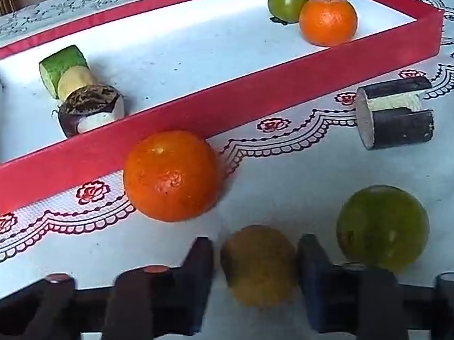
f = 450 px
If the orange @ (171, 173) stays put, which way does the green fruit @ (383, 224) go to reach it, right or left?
left

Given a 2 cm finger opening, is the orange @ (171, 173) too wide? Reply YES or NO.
YES

